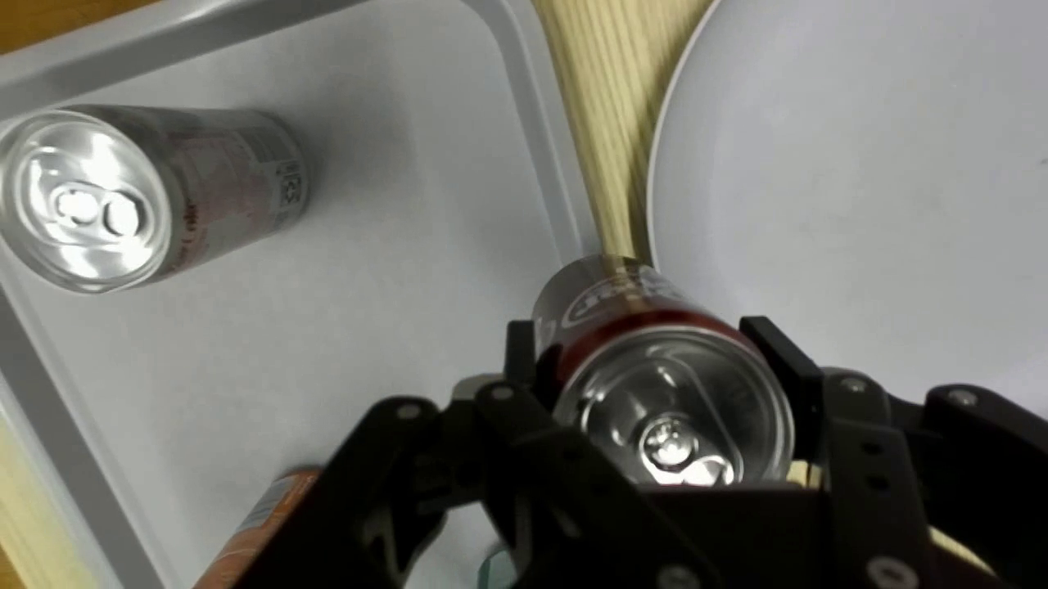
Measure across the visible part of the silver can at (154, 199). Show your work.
Real size ≈ 5.6 cm
Endpoints: (154, 107), (154, 282)
Size in the image = 282 − 107 = 175 px
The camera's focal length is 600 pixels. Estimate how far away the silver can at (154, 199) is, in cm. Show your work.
Depth = focal length × real size ÷ size in the image = 600 × 5.6 ÷ 175 = 19.2 cm
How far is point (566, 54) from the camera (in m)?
0.260
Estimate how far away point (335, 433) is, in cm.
30.8
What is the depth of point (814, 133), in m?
0.262
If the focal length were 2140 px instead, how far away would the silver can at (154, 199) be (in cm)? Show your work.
Depth = focal length × real size ÷ size in the image = 2140 × 5.6 ÷ 175 = 68.5 cm
